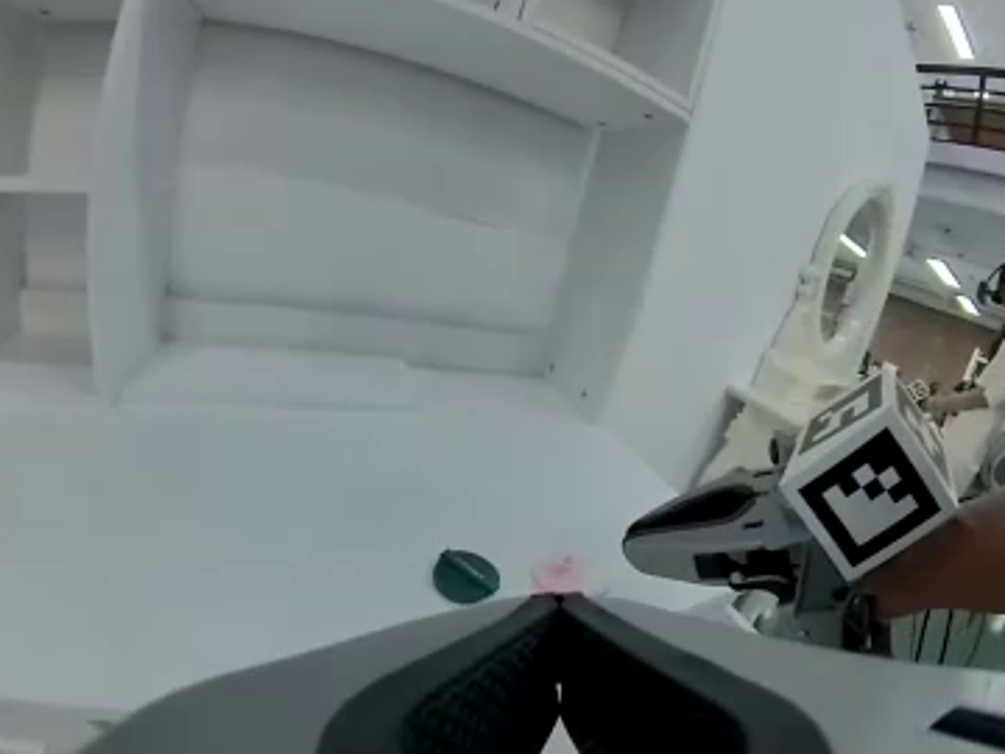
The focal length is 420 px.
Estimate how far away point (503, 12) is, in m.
0.39
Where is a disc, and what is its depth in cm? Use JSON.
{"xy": [467, 576], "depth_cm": 31.8}
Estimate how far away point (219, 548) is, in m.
0.27
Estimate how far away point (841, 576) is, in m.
0.18
